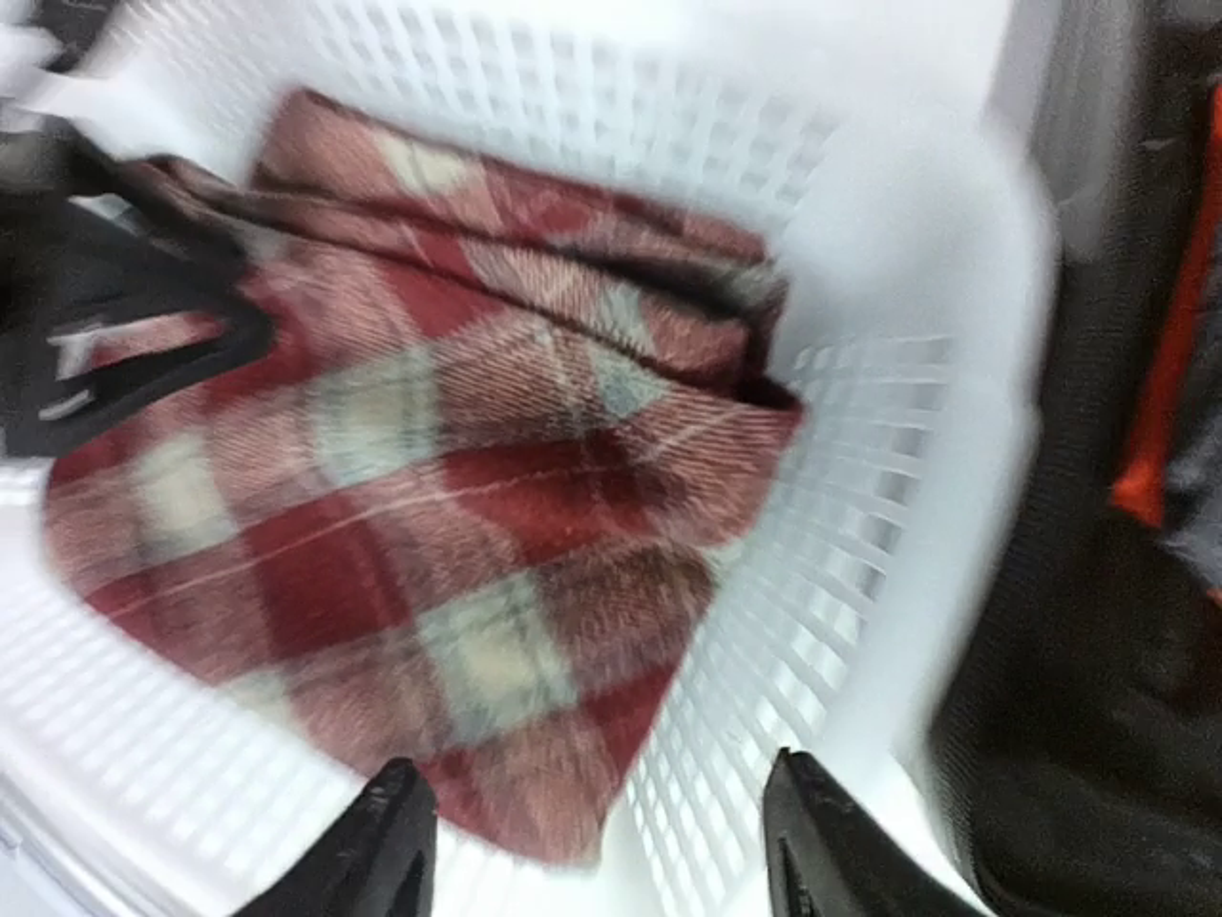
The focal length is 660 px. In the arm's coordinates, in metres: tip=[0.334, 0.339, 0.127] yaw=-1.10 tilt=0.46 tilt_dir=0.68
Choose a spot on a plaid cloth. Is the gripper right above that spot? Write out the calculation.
Plaid cloth: at (443, 533)
Spot straight below the gripper: (633, 640)
Gap right in the image ≈ -0.057 m
Gap up in the image ≈ 0.029 m
Image right, in the arm's axes = (cos(yaw), sin(yaw)) = (cos(-1.10), sin(-1.10)) = (0.454, -0.891)
Image up, in the arm's axes = (-sin(yaw), cos(yaw)) = (0.891, 0.454)
Move = gap right × image right + gap up × image up = -0.057 × (0.454, -0.891) + 0.029 × (0.891, 0.454) = (0.000, 0.064) m
Target = tip + move = (0.334, 0.339) + (0.000, 0.064) = (0.334, 0.403) m
Distance to move = √(0.000² + 0.064²) = 0.064 m
Lined up (within 0.02 m)? 0.064 ≥ 0.02, so no
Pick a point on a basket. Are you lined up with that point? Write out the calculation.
Basket: at (927, 237)
Spot straight below the gripper: (633, 640)
Gap right in the image ≈ 0.069 m
Gap up in the image ≈ 0.098 m
Image right, in the arm's axes = (cos(yaw), sin(yaw)) = (cos(-1.10), sin(-1.10)) = (0.454, -0.891)
Image up, in the arm's axes = (-sin(yaw), cos(yaw)) = (0.891, 0.454)
Move = gap right × image right + gap up × image up = 0.069 × (0.454, -0.891) + 0.098 × (0.891, 0.454) = (0.119, -0.017) m
Target = tip + move = (0.334, 0.339) + (0.119, -0.017) = (0.453, 0.322) m
Distance to move = √(0.119² + (-0.017)²) = 0.120 m
Lined up (within 0.02 m)? 0.120 ≥ 0.02, so no
